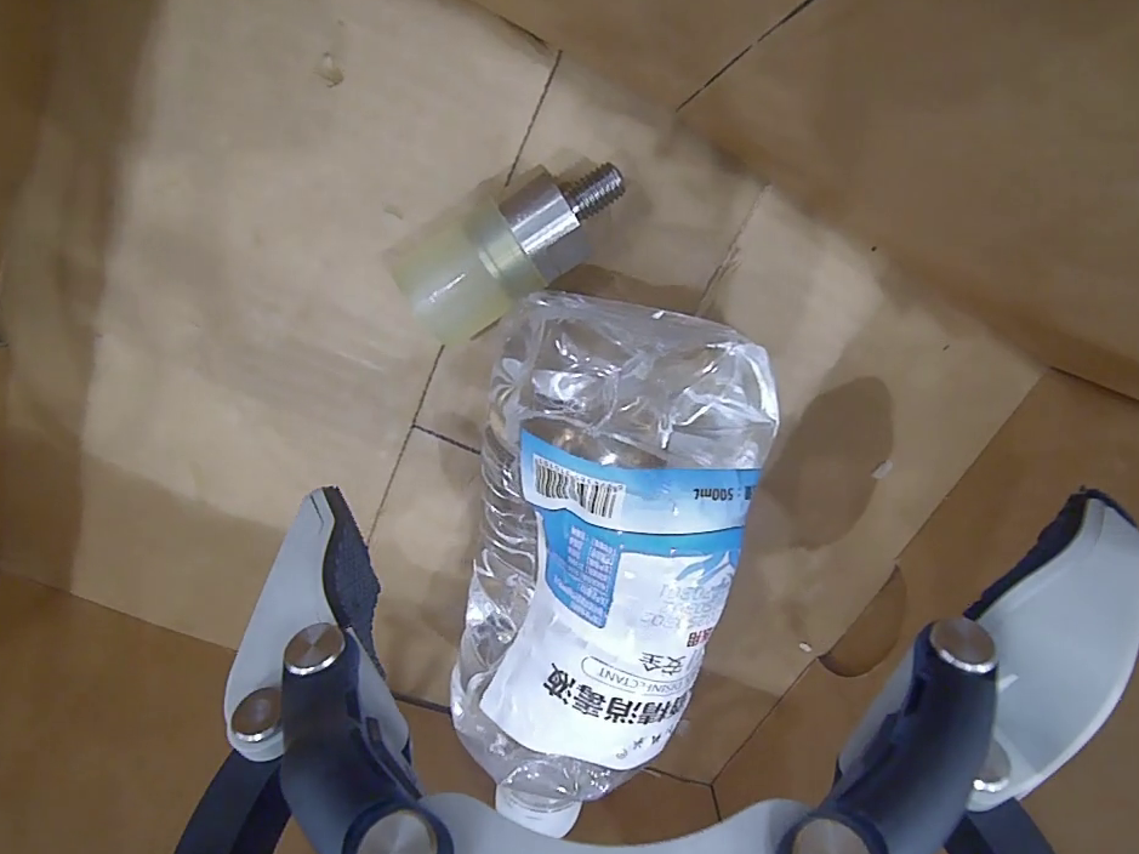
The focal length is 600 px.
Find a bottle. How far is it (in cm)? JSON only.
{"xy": [628, 436], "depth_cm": 12.8}
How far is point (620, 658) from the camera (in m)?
0.140
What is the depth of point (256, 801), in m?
0.075
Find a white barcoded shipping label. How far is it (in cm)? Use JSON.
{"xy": [635, 552], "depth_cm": 13.0}
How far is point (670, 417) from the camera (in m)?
0.129
